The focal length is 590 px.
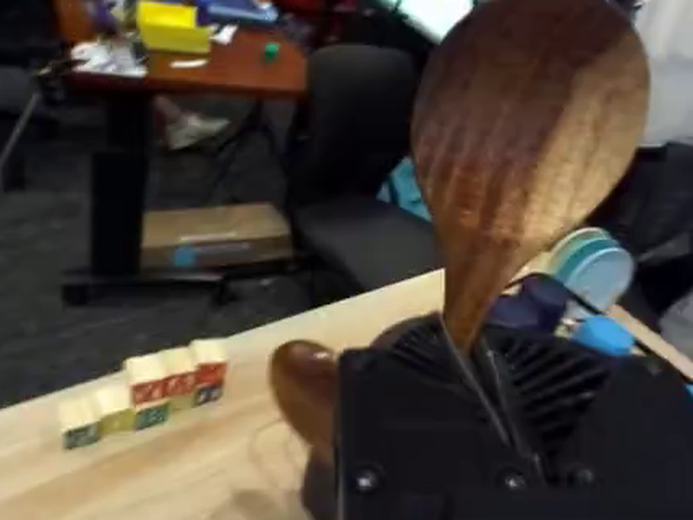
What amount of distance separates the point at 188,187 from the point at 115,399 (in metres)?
2.084

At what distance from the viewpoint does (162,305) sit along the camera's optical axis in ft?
6.336

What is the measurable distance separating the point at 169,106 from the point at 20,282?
1103 millimetres

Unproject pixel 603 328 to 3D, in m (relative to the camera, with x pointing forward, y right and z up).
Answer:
(0.650, 0.279, -0.074)

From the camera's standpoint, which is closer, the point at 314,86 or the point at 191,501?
the point at 191,501

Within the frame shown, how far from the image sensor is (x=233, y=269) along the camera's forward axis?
205.3cm

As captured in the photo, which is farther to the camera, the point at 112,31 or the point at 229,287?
the point at 229,287

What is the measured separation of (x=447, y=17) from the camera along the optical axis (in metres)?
2.197

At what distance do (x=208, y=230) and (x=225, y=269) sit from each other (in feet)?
0.522

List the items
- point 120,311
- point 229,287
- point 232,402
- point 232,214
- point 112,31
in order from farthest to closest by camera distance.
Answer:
point 232,214 → point 229,287 → point 120,311 → point 112,31 → point 232,402

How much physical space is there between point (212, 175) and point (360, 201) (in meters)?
1.006

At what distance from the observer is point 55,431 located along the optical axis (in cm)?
51.1

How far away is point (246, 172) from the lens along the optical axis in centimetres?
265.5

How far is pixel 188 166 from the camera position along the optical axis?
8.675ft

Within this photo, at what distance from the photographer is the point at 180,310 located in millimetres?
1932

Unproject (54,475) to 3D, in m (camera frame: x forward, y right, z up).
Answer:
(0.480, -0.245, -0.180)

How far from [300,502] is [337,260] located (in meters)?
1.099

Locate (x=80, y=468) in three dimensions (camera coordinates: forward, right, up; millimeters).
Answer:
(490, -227, -178)

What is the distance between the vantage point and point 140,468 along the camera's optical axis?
0.505 m

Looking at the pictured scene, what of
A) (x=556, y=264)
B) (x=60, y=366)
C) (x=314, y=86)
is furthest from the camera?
(x=60, y=366)

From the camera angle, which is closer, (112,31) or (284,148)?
(112,31)

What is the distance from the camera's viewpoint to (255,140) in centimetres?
291.6

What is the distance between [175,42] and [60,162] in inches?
45.80
